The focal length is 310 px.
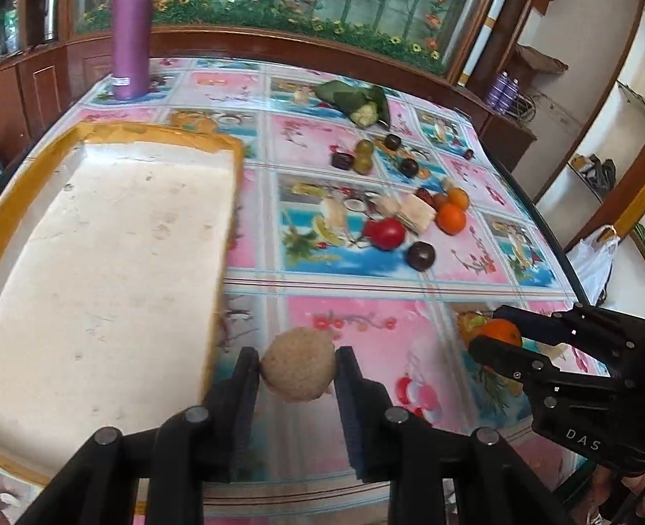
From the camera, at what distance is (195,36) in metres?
0.90

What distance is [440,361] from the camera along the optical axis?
0.730 feet

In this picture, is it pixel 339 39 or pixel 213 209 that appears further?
pixel 339 39

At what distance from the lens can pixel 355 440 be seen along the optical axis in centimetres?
7.3

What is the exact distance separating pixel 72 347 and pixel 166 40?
128.3 cm

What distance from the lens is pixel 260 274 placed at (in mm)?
225

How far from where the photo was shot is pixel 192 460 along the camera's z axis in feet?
0.18

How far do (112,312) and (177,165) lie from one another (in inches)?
6.52

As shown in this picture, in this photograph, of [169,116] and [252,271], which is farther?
[169,116]

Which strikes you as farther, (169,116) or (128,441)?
(169,116)

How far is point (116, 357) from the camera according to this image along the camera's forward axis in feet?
0.50

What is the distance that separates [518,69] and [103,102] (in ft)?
5.88

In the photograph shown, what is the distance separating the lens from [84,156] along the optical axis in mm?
235

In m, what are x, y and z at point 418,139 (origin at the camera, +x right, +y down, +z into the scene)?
(0.175, -0.220, 0.502)

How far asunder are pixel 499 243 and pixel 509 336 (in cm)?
24.3

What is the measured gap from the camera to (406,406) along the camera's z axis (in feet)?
0.62

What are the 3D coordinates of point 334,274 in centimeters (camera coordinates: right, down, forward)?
(0.9, 1.0, 24.6)

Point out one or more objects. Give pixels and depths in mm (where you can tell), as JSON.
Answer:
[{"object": "flowery pink-and-blue tablecloth", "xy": [350, 277], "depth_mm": 249}, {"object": "tall purple flask", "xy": [130, 31]}]
